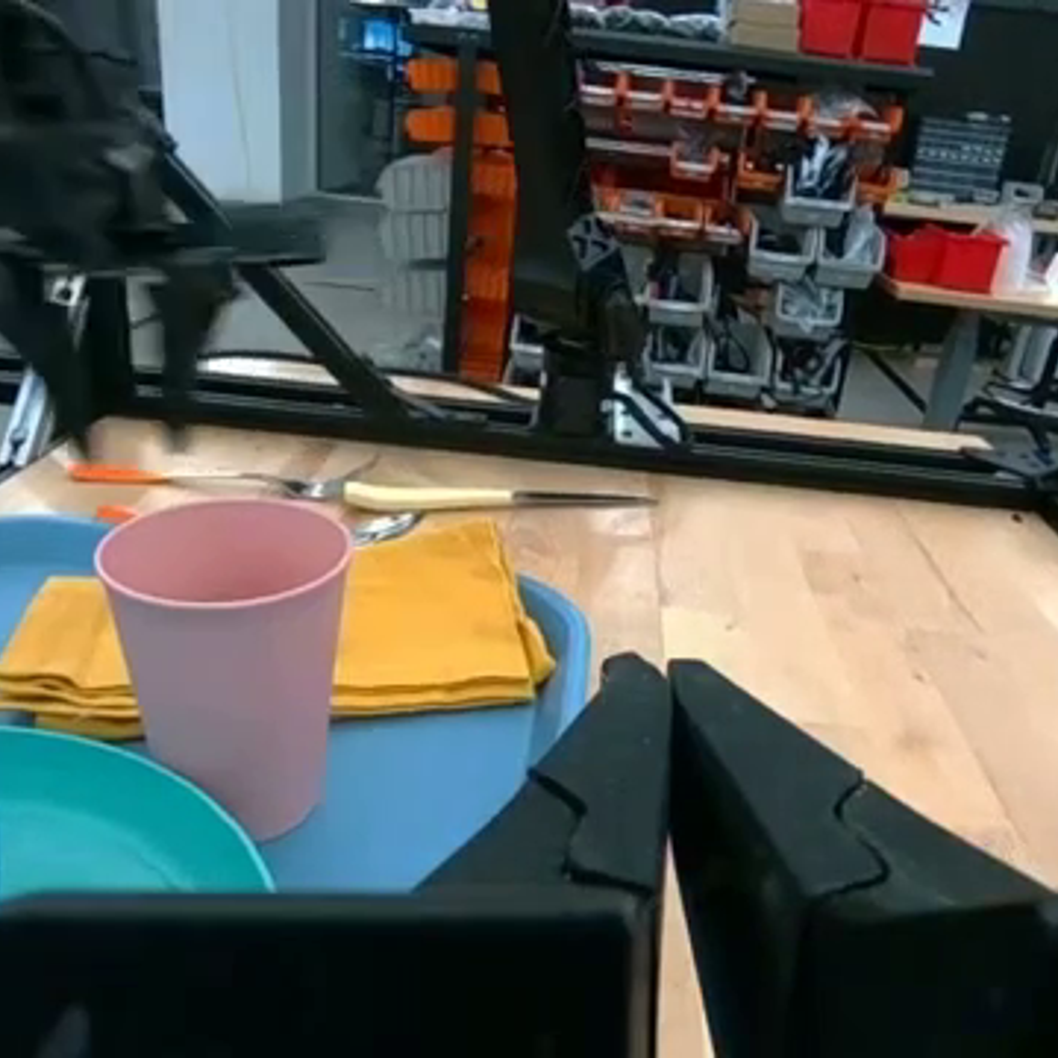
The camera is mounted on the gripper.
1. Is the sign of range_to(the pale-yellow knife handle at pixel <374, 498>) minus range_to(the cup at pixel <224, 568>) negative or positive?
positive
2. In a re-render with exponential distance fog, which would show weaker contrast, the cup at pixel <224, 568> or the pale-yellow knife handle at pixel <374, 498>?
the pale-yellow knife handle
